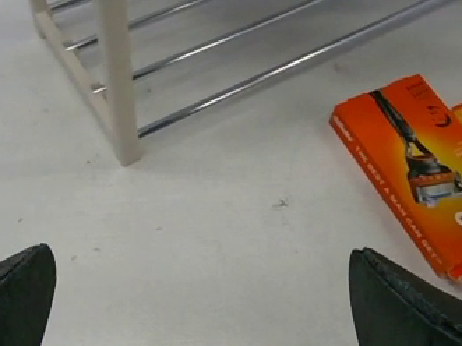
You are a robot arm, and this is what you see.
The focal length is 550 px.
From the gripper's fingertips, what is the position of the orange pack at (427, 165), in m? Axes: x forward, y left, z up.
0.324, -0.183, 0.041
